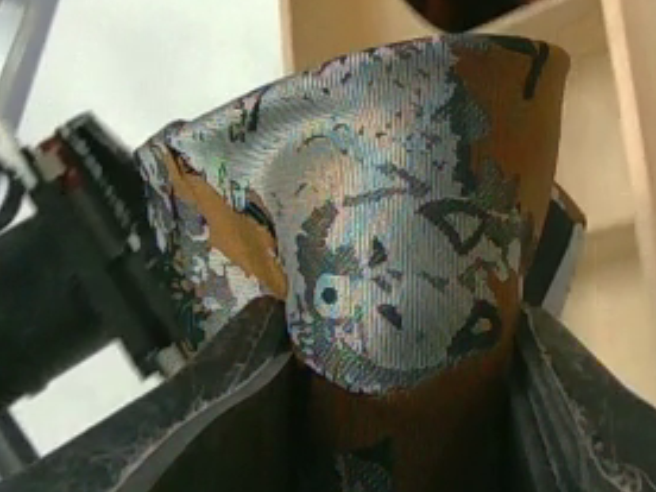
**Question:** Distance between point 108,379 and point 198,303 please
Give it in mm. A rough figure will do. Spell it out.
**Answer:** Four hundred seventy-two millimetres

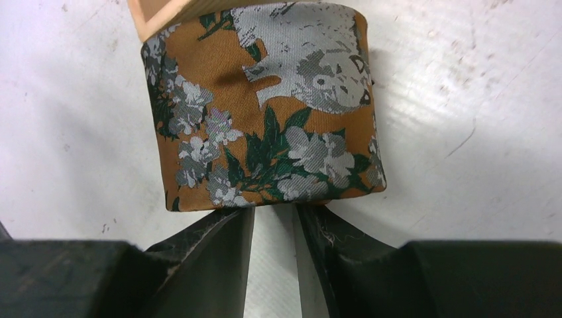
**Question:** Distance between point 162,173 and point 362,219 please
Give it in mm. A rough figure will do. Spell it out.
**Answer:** Ninety-three millimetres

